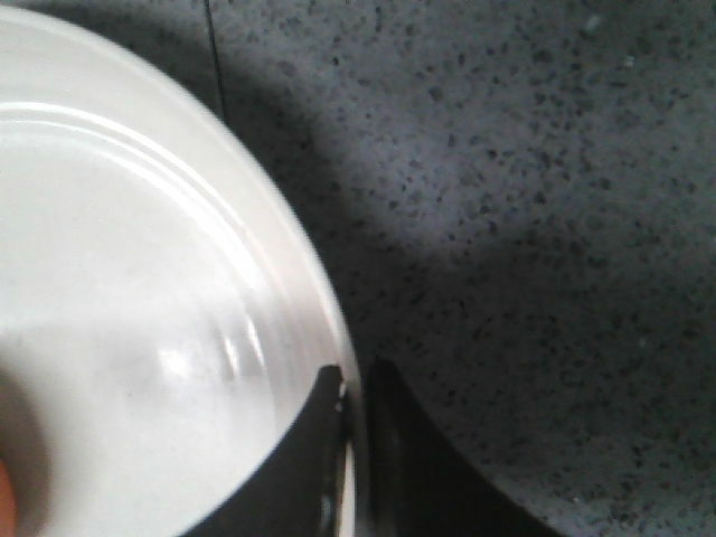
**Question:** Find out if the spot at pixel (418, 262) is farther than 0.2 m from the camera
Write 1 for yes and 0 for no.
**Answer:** 0

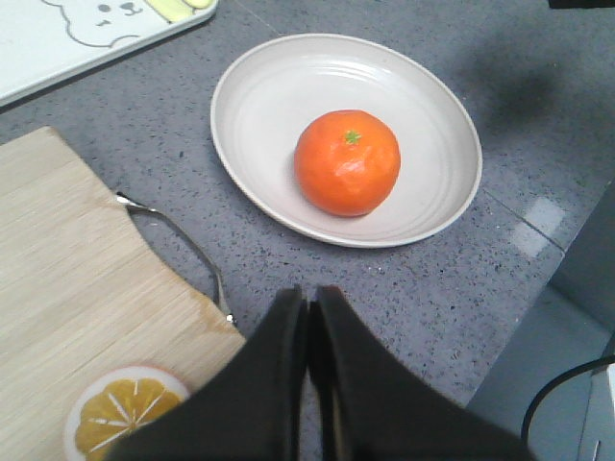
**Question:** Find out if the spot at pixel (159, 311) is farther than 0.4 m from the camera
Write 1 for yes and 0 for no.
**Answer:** 0

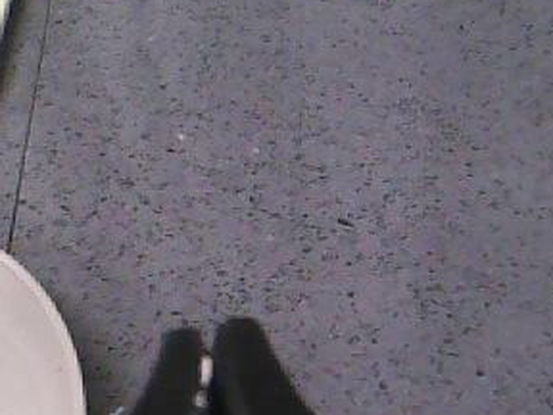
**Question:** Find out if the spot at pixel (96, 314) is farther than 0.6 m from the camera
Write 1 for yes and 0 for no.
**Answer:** 0

